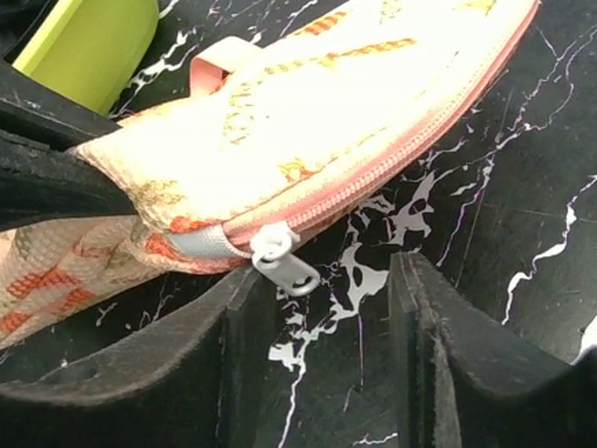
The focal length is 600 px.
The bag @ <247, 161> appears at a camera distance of 12 cm.
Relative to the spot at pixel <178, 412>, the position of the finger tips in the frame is higher.
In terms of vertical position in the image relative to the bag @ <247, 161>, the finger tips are further down.
